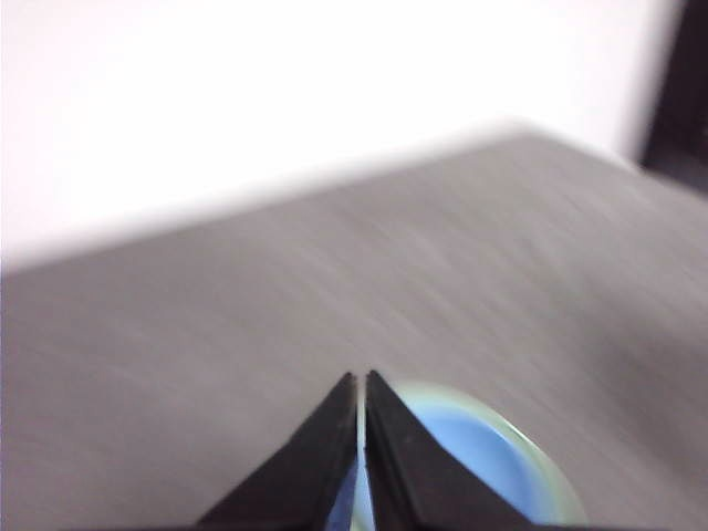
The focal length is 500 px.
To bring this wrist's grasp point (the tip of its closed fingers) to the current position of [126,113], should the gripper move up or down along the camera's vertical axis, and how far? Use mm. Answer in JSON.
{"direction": "up", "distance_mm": 222}

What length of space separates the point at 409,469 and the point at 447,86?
0.948 metres

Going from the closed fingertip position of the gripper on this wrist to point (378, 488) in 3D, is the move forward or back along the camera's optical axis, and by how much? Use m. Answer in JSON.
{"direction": "back", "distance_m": 0.023}

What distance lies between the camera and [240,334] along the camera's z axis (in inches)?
22.24

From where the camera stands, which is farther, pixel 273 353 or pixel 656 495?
pixel 273 353

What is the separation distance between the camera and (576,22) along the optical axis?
1.022 meters

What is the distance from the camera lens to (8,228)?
617 millimetres

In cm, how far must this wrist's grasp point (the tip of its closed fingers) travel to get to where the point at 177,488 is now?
36.2

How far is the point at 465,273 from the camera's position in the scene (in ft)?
2.272

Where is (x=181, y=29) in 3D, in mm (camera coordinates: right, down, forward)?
(-223, -293, 625)

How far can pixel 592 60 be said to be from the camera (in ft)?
3.588

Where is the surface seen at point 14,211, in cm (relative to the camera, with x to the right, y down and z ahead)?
(-42.1, -6.6, 61.2)

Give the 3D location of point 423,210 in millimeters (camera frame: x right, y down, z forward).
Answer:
(100, -92, 828)

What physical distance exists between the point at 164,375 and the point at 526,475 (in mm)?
352

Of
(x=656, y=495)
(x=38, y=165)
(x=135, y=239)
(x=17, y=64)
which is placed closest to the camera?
(x=656, y=495)

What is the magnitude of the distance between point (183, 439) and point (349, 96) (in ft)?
1.942

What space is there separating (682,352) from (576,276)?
162 millimetres

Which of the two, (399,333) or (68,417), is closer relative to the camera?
(68,417)

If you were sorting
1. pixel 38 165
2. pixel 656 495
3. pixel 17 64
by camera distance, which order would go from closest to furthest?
pixel 656 495 → pixel 17 64 → pixel 38 165

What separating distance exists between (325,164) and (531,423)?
21.70 inches

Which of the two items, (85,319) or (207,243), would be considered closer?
(85,319)

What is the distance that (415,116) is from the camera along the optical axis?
36.81 inches

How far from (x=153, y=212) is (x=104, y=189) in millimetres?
74

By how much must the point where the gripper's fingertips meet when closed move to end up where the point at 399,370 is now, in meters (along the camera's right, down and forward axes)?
(0.039, 0.082, 0.414)

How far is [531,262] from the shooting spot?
725 mm

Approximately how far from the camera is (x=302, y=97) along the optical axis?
0.777 metres

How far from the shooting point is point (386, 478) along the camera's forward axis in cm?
8.7
